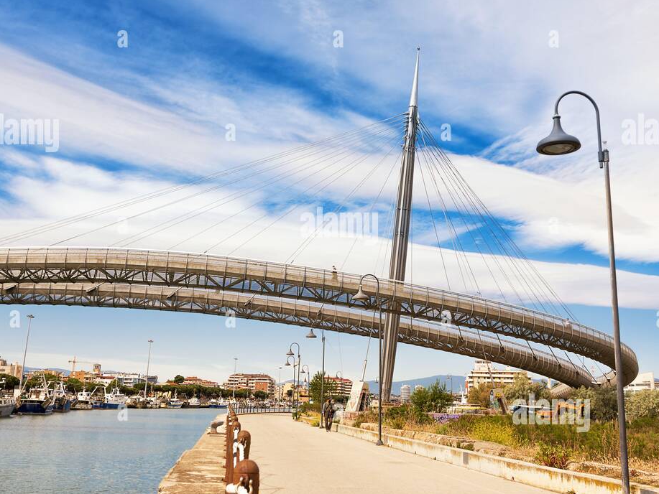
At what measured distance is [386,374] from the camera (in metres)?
52.3

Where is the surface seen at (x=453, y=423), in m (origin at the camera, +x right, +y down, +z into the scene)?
(5.87, 8.38, 29.44)

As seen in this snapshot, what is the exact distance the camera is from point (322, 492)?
1180cm

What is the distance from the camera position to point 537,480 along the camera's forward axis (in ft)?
44.5

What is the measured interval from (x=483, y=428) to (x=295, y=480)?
37.7 feet

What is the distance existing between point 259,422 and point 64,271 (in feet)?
97.2

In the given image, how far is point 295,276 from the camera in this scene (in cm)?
6689

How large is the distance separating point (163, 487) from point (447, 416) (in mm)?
28218

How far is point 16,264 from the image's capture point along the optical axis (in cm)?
6562

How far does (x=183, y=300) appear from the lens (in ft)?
257

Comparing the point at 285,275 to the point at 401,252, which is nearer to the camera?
the point at 401,252

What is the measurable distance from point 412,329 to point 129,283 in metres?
33.9

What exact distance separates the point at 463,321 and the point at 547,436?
177 feet

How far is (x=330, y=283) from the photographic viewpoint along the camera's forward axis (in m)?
66.1

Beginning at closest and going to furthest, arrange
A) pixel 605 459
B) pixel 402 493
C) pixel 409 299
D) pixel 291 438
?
pixel 402 493 → pixel 605 459 → pixel 291 438 → pixel 409 299

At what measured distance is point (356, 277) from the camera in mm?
67283

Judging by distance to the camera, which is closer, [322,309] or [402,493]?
[402,493]

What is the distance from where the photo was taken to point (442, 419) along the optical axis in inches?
1387

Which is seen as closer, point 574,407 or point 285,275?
point 574,407

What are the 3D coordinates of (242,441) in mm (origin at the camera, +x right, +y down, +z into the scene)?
(-1188, 2672, 8528)

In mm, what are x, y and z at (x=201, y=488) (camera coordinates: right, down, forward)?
(-2400, 4544, 11696)

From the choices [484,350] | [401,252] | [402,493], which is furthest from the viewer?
[484,350]

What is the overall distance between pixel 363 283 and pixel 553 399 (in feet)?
98.4
